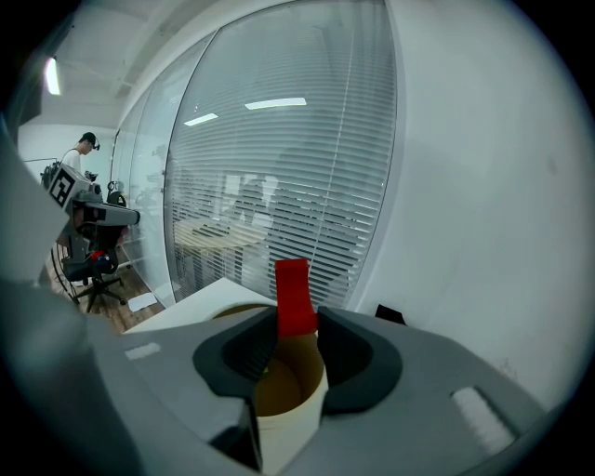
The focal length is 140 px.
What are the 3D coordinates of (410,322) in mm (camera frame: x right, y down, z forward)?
(376, 283, 356)

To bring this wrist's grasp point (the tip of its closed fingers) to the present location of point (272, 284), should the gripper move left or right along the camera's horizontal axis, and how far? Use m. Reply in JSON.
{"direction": "left", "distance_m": 0.100}

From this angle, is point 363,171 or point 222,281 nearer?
point 363,171

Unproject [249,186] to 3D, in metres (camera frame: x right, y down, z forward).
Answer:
(-0.188, -0.199, 0.508)

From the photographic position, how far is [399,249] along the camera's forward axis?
366 millimetres

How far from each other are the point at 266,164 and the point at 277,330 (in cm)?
51.9

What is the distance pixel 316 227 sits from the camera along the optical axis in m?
0.482

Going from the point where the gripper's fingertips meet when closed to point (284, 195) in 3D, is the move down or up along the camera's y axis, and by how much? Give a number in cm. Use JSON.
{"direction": "up", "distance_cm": 20.3}

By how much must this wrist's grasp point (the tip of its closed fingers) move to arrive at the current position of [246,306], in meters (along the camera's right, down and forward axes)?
(-0.082, 0.066, 0.116)

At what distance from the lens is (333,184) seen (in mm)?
439

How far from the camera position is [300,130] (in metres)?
0.420

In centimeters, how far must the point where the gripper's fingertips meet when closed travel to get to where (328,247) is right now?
38.5

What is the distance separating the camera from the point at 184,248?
689 millimetres

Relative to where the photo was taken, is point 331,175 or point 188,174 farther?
point 188,174

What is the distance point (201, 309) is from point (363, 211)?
0.618m

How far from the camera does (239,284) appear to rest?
0.623 metres

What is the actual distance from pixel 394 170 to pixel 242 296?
0.684 meters

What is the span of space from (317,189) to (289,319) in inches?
16.85

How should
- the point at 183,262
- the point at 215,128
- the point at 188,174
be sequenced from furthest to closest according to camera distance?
the point at 183,262, the point at 188,174, the point at 215,128

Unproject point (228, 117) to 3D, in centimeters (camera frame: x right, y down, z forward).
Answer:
(-30.3, -52.1, 46.0)

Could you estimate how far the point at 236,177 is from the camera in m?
0.511

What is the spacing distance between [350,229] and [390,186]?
18.7 centimetres

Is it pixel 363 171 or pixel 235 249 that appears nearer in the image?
pixel 363 171

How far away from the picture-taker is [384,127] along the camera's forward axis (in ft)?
1.152

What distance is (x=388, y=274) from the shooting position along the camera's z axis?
0.386m

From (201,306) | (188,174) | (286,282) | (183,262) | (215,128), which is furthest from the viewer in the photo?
(183,262)

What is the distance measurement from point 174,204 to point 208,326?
0.911 m
